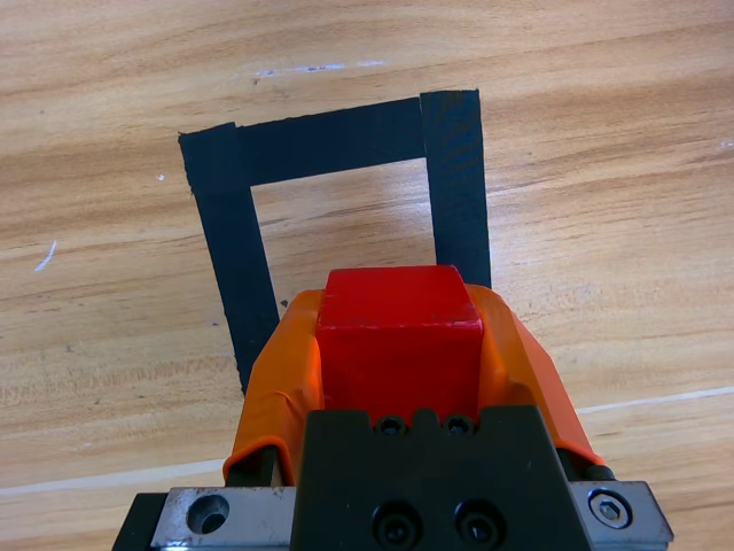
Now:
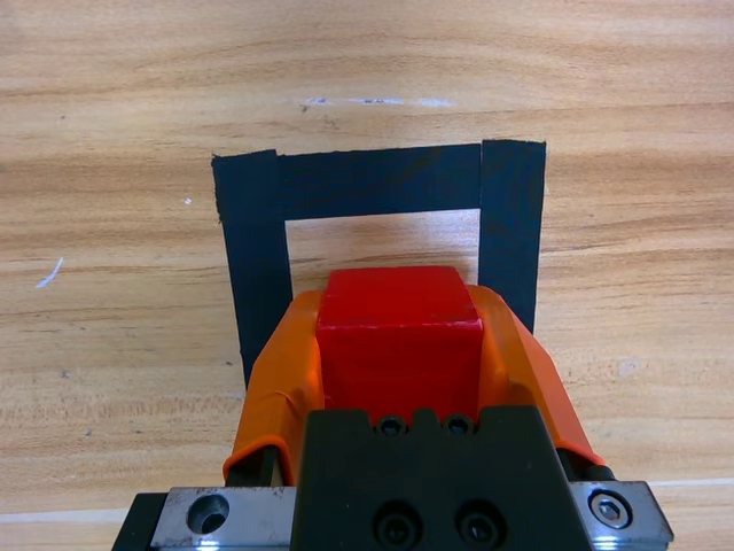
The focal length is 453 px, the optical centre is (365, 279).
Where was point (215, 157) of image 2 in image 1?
[180, 135]
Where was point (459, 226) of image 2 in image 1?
[408, 176]
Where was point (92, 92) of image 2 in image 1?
[65, 86]
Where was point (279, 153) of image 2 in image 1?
[237, 125]
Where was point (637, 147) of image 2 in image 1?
[563, 85]
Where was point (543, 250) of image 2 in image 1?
[489, 191]
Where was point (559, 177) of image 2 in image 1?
[494, 120]
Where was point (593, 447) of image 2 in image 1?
[561, 374]
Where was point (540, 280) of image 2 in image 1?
[490, 219]
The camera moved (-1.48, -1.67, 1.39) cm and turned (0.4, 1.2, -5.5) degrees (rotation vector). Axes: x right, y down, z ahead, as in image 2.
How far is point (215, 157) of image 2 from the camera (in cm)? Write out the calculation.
In image 1: (180, 135)
Lens distortion: small
Corrected for the turn = (180, 135) rotated by (-0.4, -1.2, 5.5) degrees = (184, 120)
Disparity in y = 120 − 157 = -37 px
Pixels from centre = 120 − 279 = -159 px
Depth = (focal length × move down − pixels from centre × move ahead) / disparity = (453 × (-1.67) − (-159) × 1.39) / (-37) = (-756.51 − (-221.01)) / (-37) = -535.5 / (-37) = 14.5 cm
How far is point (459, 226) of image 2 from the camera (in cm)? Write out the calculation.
In image 1: (408, 176)
Lens distortion: small
Corrected for the turn = (408, 176) rotated by (-0.4, -1.2, 5.5) degrees = (408, 184)
Disparity in x = 408 − 459 = -51 px
Pixels from centre = 408 − 365 = 43 px
Depth = (focal length × move right − pixels from centre × move ahead) / disparity = (453 × (-1.48) − 43 × 1.39) / (-51) = (-670.44 − 59.77) / (-51) = -730.21 / (-51) = 14.3 cm
